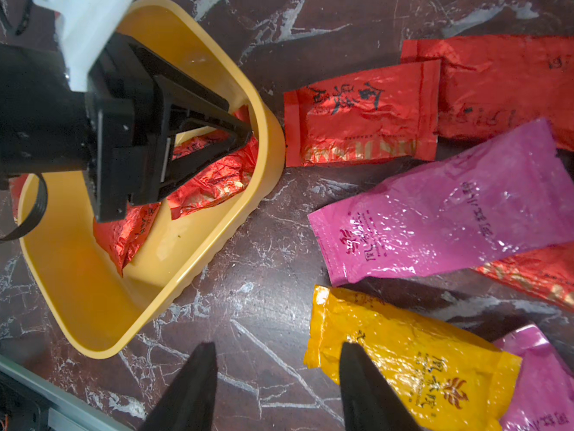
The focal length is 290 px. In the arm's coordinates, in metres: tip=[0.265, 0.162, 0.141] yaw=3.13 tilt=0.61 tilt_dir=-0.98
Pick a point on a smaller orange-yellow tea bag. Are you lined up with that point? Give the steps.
Smaller orange-yellow tea bag: pixel (451, 376)
Where the gripper would land if lowered vertically: (339, 275)
Offset right in the image: about 0.065 m
Offset up in the image: about -0.042 m
Image right, in the arm's axes = (cos(yaw), sin(yaw)) = (cos(3.13), sin(3.13)) = (-1.000, 0.012)
Image up, in the arm's axes = (-sin(yaw), cos(yaw)) = (-0.012, -1.000)
Move = offset right * image right + offset up * image up = 0.065 * (-1.000, 0.012) + (-0.042) * (-0.012, -1.000) = (-0.064, 0.043) m
Target = tip + move = (0.265, 0.162) + (-0.064, 0.043) = (0.201, 0.205) m
Length of the move = sqrt((-0.064)^2 + 0.043^2) = 0.077 m
Lined up (within 0.02 m)? 0.077 >= 0.02, so no
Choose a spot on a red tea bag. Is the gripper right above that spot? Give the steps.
Red tea bag: pixel (362, 117)
Where the gripper would land if lowered vertically: (339, 275)
Offset right in the image: about 0.017 m
Offset up in the image: about 0.098 m
Image right, in the arm's axes = (cos(yaw), sin(yaw)) = (cos(3.13), sin(3.13)) = (-1.000, 0.012)
Image up, in the arm's axes = (-sin(yaw), cos(yaw)) = (-0.012, -1.000)
Move = offset right * image right + offset up * image up = 0.017 * (-1.000, 0.012) + 0.098 * (-0.012, -1.000) = (-0.018, -0.098) m
Target = tip + move = (0.265, 0.162) + (-0.018, -0.098) = (0.247, 0.064) m
Length of the move = sqrt((-0.018)^2 + (-0.098)^2) = 0.100 m
Lined up (within 0.02 m)? 0.100 >= 0.02, so no
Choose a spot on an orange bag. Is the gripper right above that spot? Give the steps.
Orange bag: pixel (572, 277)
Where the gripper would land if lowered vertically: (339, 275)
Offset right in the image: about 0.117 m
Offset up in the image: about 0.014 m
Image right, in the arm's axes = (cos(yaw), sin(yaw)) = (cos(3.13), sin(3.13)) = (-1.000, 0.012)
Image up, in the arm's axes = (-sin(yaw), cos(yaw)) = (-0.012, -1.000)
Move = offset right * image right + offset up * image up = 0.117 * (-1.000, 0.012) + 0.014 * (-0.012, -1.000) = (-0.117, -0.013) m
Target = tip + move = (0.265, 0.162) + (-0.117, -0.013) = (0.148, 0.149) m
Length of the move = sqrt((-0.117)^2 + (-0.013)^2) = 0.118 m
Lined up (within 0.02 m)? 0.118 >= 0.02, so no
